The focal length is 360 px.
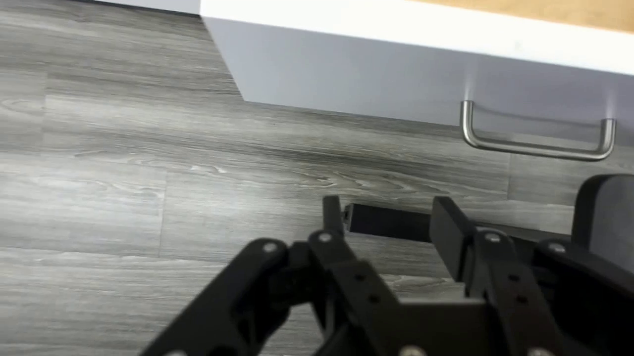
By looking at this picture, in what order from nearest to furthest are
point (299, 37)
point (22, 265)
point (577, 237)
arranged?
1. point (299, 37)
2. point (577, 237)
3. point (22, 265)

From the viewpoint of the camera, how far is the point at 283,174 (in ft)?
3.126

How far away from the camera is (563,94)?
0.675 ft

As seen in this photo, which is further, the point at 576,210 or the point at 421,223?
the point at 421,223

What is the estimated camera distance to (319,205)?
3.173ft

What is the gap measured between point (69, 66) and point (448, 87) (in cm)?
97.1

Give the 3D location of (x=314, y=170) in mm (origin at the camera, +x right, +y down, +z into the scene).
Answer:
(-13, -22, 968)

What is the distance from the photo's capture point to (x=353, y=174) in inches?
38.69

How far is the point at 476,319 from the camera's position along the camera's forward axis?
9.0cm

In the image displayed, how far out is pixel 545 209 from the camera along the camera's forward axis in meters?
1.040

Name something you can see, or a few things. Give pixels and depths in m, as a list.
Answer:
- metal bar handle (535,149): 0.237 m
- black bar (386,221): 0.908 m

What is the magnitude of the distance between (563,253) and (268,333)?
96 mm

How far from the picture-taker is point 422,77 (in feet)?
0.657

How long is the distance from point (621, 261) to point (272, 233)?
2.588 feet

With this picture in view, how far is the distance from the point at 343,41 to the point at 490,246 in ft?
0.345

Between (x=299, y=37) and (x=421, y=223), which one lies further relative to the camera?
(x=421, y=223)

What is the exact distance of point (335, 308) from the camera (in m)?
0.100

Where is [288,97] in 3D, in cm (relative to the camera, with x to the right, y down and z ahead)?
(-2.4, -6.1, 27.3)
